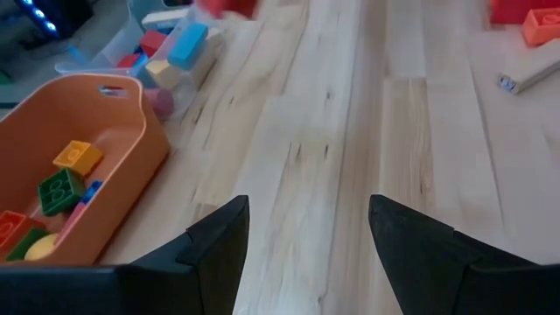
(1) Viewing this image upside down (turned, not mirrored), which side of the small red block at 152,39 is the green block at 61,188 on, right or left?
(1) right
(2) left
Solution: 1
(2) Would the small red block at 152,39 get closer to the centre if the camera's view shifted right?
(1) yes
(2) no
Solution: 2
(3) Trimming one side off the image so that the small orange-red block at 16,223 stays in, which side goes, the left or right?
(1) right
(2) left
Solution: 1
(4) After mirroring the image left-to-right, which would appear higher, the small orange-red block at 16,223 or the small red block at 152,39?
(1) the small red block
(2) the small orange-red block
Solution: 1
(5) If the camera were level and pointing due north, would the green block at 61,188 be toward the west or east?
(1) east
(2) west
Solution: 2
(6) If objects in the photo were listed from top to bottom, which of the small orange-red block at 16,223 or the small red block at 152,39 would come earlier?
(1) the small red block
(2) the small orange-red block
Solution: 1
